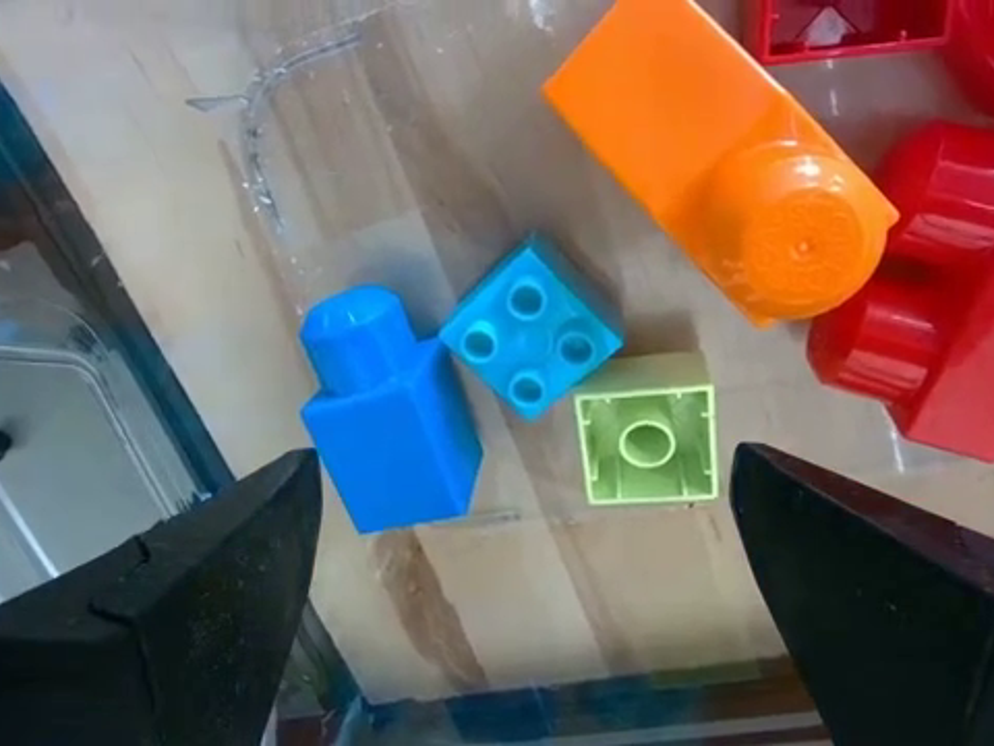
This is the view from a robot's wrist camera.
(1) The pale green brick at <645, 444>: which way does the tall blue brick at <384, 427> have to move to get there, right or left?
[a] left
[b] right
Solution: b
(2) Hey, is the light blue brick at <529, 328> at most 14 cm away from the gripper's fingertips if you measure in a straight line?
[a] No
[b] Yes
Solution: b
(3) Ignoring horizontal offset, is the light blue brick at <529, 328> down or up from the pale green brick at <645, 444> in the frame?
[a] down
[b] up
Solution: b
